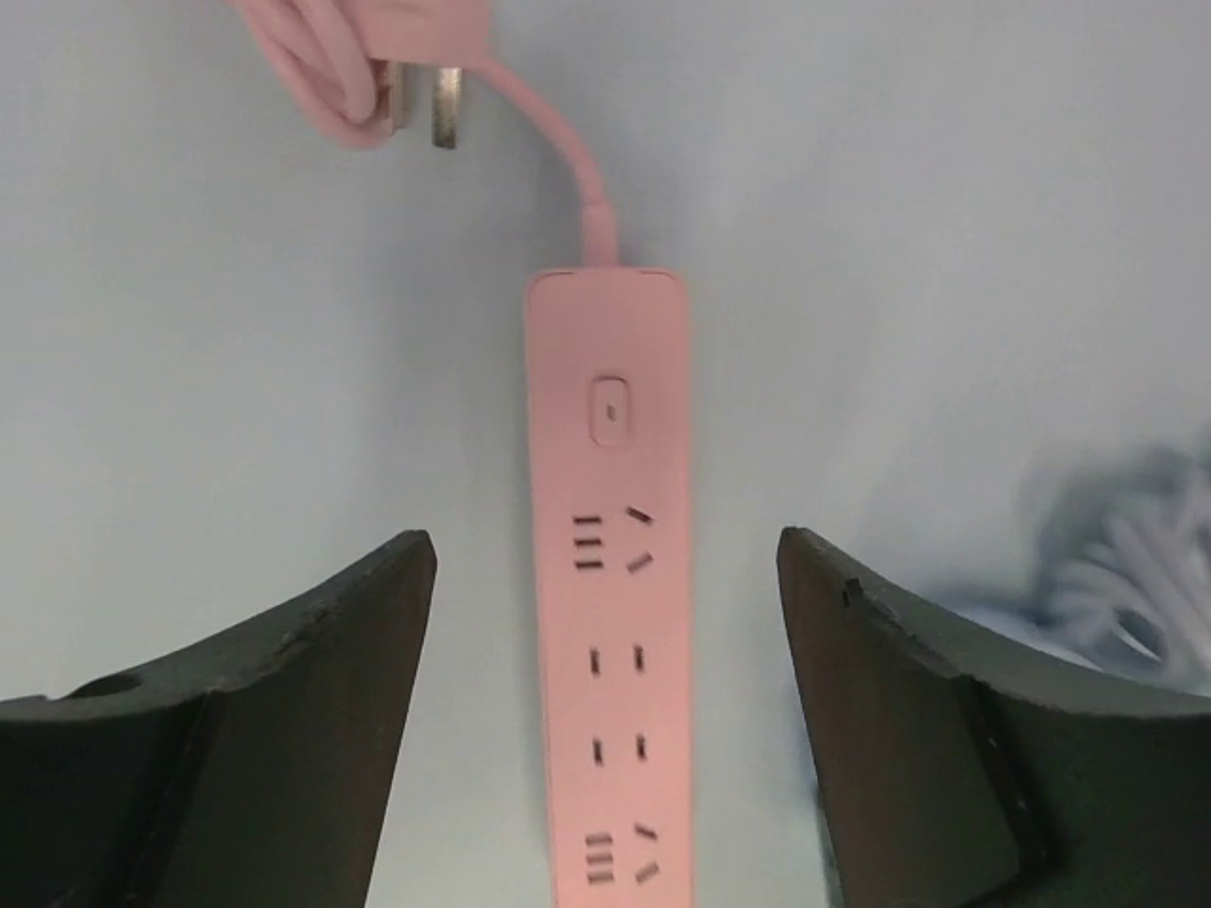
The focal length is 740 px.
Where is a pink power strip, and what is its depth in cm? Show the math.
Location: (608, 330)
Edge pixels: (538, 589), (691, 587)
Apparent size = √((691 - 538)² + (589 - 587)²) = 153 px
Physical size ≈ 4.5 cm
Distance = focal length · physical size / apparent size = 740 · 4.5 / 153 = 21.8 cm
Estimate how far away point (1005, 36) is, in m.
0.227
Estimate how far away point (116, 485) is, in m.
0.225
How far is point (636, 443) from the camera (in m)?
0.208
